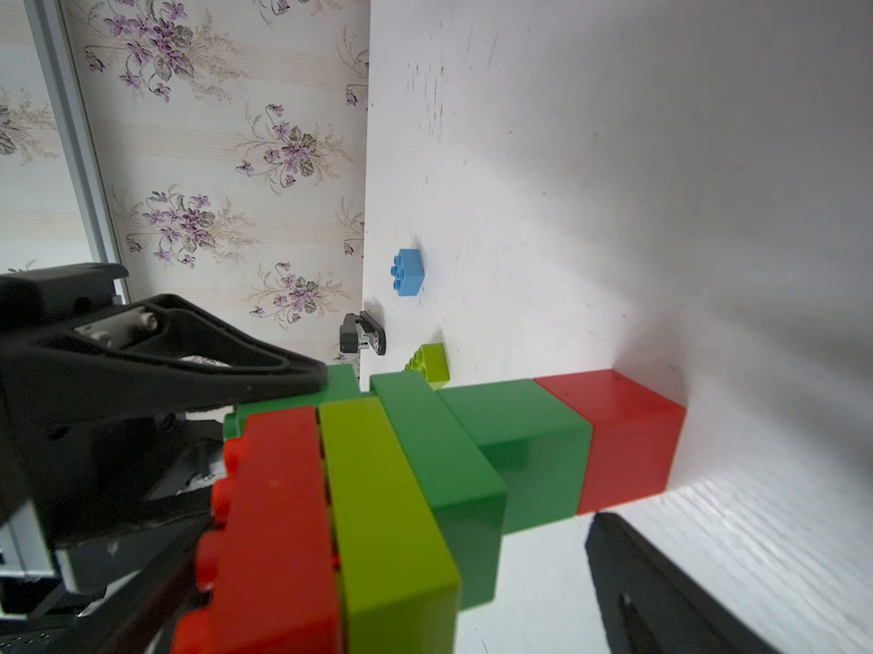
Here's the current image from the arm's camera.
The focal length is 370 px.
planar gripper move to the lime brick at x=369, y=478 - 1.0cm to the left, then 1.9cm up
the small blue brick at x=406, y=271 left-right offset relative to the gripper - 0.5cm to the left
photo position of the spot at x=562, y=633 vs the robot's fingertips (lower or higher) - lower
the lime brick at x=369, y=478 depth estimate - 8.6cm
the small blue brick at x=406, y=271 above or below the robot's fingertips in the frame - above
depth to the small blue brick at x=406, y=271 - 34.0cm
